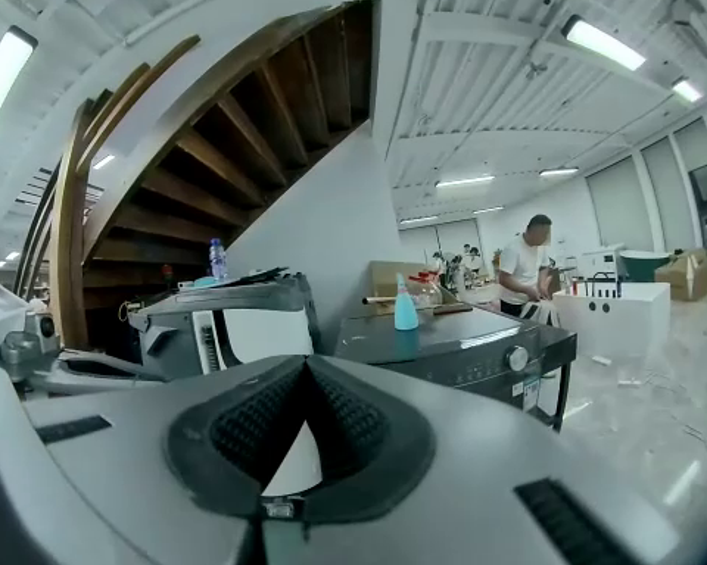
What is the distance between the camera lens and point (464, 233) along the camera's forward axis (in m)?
5.42

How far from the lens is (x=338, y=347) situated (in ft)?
2.31

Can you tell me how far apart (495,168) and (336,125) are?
3809 millimetres

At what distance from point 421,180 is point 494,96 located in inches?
90.19

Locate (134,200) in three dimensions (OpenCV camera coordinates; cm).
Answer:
(-123.7, -42.6, 82.9)

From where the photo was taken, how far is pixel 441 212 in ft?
16.02

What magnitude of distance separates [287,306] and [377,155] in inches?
75.57

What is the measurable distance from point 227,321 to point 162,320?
0.832 feet

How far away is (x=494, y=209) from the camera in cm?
499.7

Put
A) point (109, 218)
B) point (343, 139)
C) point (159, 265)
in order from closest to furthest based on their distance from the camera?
point (109, 218), point (159, 265), point (343, 139)

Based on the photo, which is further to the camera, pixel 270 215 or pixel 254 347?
pixel 270 215

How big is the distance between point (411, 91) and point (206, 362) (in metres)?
2.18

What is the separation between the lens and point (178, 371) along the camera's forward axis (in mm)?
628

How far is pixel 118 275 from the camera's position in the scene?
1045 mm

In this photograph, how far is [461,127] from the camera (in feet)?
7.82

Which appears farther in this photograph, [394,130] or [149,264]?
[394,130]

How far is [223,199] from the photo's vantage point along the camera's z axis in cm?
150.9

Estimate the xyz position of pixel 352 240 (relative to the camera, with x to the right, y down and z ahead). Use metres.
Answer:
(-0.002, -0.387, 2.039)

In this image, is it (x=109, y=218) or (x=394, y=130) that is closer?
(x=109, y=218)

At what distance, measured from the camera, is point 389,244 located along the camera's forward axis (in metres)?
2.11

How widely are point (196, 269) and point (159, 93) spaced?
1554 millimetres

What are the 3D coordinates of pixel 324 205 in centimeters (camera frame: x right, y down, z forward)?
(-25.7, -71.9, 196.5)

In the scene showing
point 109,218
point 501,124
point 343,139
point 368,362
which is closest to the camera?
point 368,362
